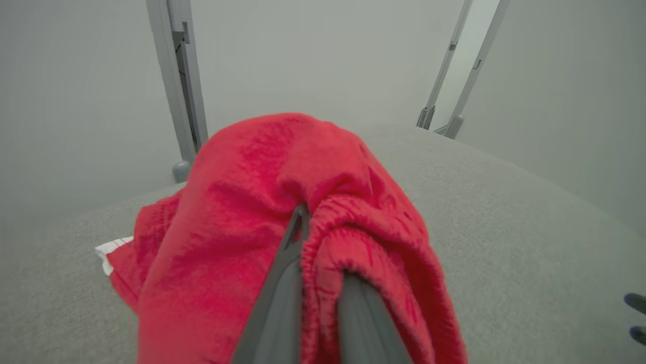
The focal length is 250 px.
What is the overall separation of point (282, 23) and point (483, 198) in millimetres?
536

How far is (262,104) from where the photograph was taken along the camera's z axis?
0.61m

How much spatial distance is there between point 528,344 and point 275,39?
0.65 meters

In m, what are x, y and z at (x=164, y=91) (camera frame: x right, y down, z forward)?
(-0.302, -0.195, 0.462)

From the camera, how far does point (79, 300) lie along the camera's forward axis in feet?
0.51

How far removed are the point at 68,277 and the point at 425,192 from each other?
0.38 m

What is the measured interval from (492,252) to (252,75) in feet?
1.86

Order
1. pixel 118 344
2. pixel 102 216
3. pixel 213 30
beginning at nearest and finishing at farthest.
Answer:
1. pixel 118 344
2. pixel 102 216
3. pixel 213 30

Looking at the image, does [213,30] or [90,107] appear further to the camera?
[213,30]

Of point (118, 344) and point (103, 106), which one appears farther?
point (103, 106)

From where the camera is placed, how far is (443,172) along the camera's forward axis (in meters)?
0.42

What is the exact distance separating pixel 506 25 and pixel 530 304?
0.80m

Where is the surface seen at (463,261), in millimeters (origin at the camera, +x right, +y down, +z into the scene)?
(145, 70, 251)

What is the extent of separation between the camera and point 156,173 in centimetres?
52.2

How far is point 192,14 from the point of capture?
1.399 feet

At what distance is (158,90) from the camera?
45.2 cm

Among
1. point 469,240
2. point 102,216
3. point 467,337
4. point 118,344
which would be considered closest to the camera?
point 118,344

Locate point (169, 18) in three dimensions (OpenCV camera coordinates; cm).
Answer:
(-26.3, -30.2, 40.9)

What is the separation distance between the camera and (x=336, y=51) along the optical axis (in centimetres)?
65.5

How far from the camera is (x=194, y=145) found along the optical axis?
556 millimetres

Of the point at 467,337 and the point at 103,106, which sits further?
the point at 103,106

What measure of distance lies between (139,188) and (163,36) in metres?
0.30

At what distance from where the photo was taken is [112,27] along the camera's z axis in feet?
1.18
